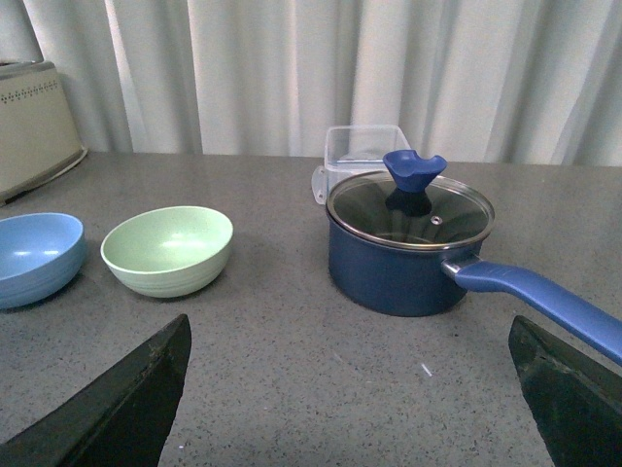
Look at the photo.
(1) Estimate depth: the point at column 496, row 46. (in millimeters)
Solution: 637 millimeters
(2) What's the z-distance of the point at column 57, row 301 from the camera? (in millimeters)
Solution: 402 millimeters
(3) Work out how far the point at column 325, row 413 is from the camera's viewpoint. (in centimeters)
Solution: 29.3 centimeters
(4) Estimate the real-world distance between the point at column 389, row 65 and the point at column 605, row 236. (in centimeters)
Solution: 42.6 centimeters
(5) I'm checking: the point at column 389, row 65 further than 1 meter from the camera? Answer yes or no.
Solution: no
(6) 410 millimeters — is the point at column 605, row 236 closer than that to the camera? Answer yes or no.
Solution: no
